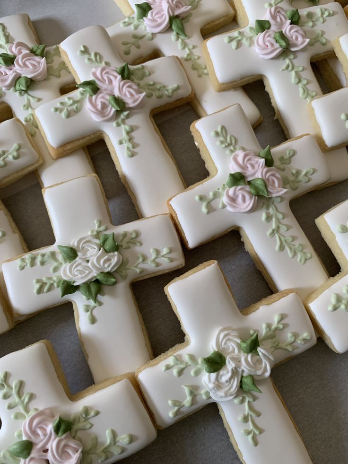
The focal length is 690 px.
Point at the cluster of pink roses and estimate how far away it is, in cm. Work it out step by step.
Position in the image: (250, 173)
Edges: (234, 212), (264, 159)
Apparent span = √((264 - 234)² + (212 - 159)²) = 61 px
Real span ≈ 2.8 cm
Distance = focal length · real span / apparent span = 690 · 2.8 / 61 = 31.7 cm
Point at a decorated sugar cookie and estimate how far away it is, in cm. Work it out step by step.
Position in the image: (253, 198)
Edges: (206, 116), (308, 292)
Apparent span = √((308 - 206)² + (292 - 116)²) = 203 px
Real span ≈ 9.5 cm
Distance = focal length · real span / apparent span = 690 · 9.5 / 203 = 32.3 cm
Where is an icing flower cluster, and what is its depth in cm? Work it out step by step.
Position in the image: (237, 364)
Edges: (212, 398), (256, 336)
Apparent span = √((256 - 212)² + (398 - 336)²) = 76 px
Real span ≈ 3.2 cm
Distance = focal length · real span / apparent span = 690 · 3.2 / 76 = 29.1 cm
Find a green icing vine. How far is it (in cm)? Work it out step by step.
Position in the image: (282, 229)
Edges: (265, 200), (301, 264)
Apparent span = √((301 - 265)² + (264 - 200)²) = 73 px
Real span ≈ 3.4 cm
Distance = focal length · real span / apparent span = 690 · 3.4 / 73 = 32.1 cm
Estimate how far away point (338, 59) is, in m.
0.36
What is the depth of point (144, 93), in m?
0.33
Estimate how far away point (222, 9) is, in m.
0.36
